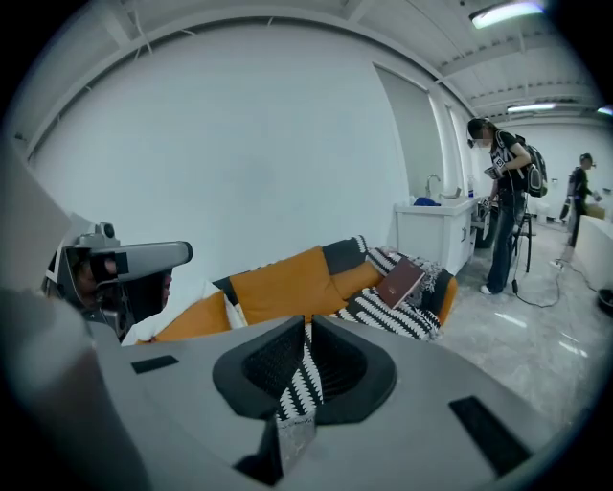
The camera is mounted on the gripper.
Q: The book and pixel (400, 200): which one is nearer to the camera? Not visible? Then just say NOT_FOUND.
A: book
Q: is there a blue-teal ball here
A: No
Q: Find the distance between pixel (435, 209) and the camera. (in millimeters)
A: 785
Q: how far away is pixel (371, 225) from the camera in this shot
(in millimeters)
A: 1070
